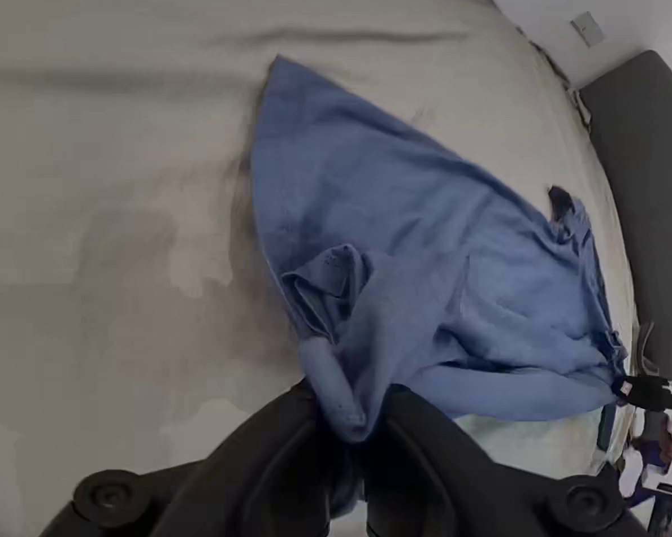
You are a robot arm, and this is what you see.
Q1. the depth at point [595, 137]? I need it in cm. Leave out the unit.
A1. 96.8

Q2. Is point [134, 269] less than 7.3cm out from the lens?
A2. nope

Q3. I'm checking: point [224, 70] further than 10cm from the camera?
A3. yep

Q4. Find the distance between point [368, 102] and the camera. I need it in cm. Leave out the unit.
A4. 26.5

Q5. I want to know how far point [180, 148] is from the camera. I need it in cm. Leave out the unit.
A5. 18.5

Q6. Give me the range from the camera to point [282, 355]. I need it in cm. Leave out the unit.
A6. 19.4

